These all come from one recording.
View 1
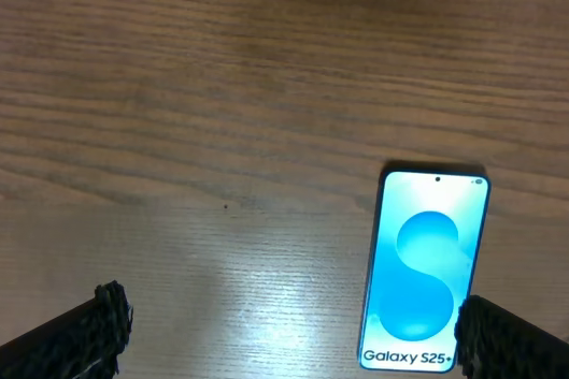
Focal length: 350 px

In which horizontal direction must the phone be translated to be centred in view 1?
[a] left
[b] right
[a] left
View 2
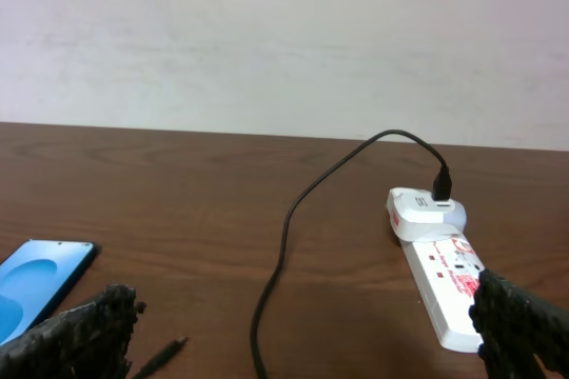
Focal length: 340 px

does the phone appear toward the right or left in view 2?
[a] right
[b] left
[b] left
